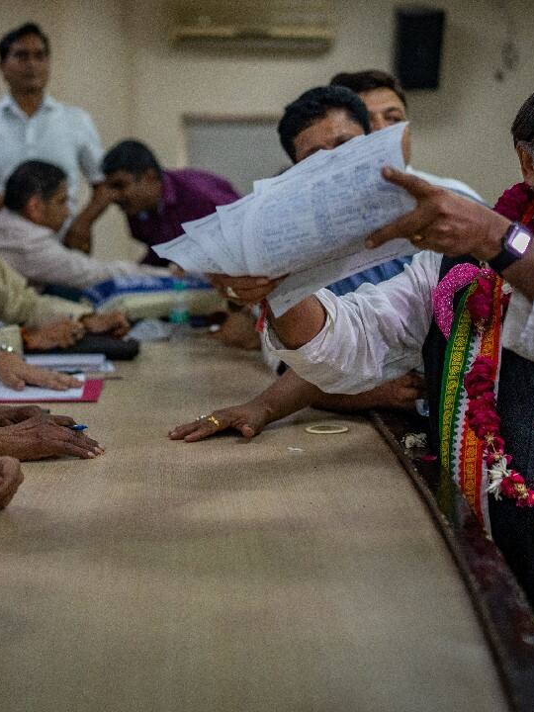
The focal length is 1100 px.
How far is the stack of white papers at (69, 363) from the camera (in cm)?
366.0
